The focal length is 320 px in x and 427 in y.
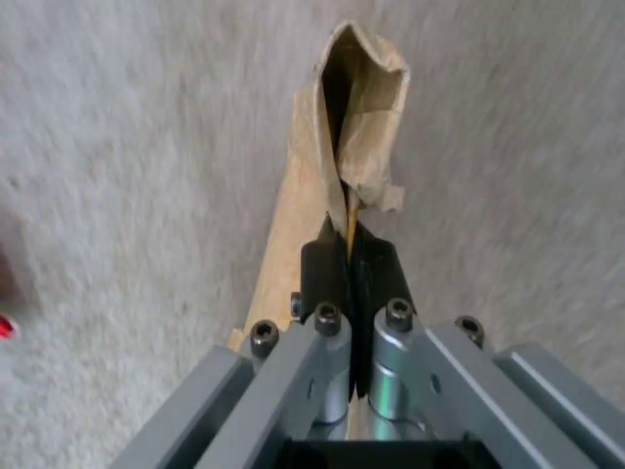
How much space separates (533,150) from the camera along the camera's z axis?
14.9 cm

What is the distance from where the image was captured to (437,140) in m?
0.156

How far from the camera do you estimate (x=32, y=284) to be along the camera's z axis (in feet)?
0.685

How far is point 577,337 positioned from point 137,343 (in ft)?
0.811

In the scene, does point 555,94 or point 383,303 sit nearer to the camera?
point 383,303

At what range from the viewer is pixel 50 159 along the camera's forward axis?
195 mm

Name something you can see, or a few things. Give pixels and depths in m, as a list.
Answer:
- tan limp scrap (352, 131): 0.126 m

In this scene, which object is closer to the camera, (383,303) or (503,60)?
(383,303)

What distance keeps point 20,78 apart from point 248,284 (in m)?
0.169

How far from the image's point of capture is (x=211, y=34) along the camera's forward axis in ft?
0.554

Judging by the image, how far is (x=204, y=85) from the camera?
17.3 centimetres

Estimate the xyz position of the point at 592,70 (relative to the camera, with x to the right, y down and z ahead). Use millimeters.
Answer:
(124, -55, 141)

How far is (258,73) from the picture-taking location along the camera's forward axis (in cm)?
16.7

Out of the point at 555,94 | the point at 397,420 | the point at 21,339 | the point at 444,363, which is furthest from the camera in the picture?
the point at 21,339

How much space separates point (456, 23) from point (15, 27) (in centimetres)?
24.8

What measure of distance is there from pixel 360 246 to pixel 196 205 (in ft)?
0.348

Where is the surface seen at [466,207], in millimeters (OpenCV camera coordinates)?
(76, -10, 157)

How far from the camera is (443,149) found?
6.14 inches
